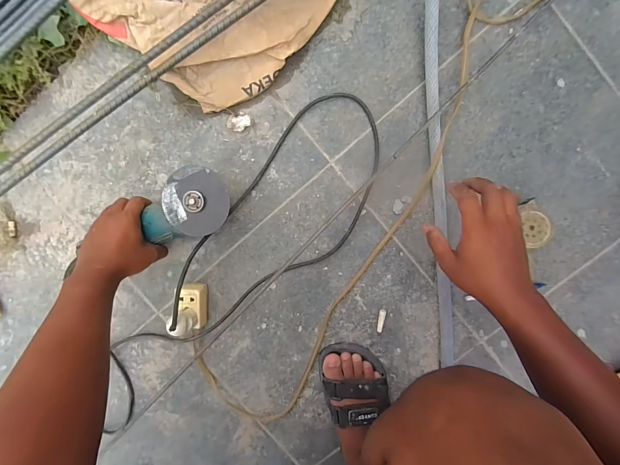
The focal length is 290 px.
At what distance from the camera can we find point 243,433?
524 mm

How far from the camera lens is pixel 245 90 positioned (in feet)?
1.460

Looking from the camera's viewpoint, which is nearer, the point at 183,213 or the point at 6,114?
the point at 183,213

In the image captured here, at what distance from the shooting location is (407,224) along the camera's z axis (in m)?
0.472

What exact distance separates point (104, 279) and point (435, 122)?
19.72 inches

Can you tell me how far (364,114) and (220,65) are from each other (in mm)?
231

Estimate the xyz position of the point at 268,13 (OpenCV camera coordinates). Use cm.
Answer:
(-6.0, -31.9, 41.7)

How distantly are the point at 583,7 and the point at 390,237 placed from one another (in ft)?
1.434

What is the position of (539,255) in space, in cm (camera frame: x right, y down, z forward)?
(38.2, 3.8, 47.6)

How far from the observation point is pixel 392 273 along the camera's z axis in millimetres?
482

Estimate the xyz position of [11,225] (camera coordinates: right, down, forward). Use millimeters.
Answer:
(-514, -12, 494)

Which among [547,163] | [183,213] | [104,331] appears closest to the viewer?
[104,331]

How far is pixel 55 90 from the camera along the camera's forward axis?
46.9cm

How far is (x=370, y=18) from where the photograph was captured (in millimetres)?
439

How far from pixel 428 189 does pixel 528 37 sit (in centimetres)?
26.1

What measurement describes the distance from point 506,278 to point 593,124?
33.1 centimetres

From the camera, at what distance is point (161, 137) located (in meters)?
0.473

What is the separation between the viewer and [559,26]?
42.5 cm

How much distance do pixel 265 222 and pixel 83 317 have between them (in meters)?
0.265

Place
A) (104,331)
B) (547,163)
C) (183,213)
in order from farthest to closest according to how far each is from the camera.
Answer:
1. (547,163)
2. (183,213)
3. (104,331)

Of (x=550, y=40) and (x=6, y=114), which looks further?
(x=6, y=114)

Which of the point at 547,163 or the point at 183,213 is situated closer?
the point at 183,213

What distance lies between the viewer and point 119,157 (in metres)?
0.479
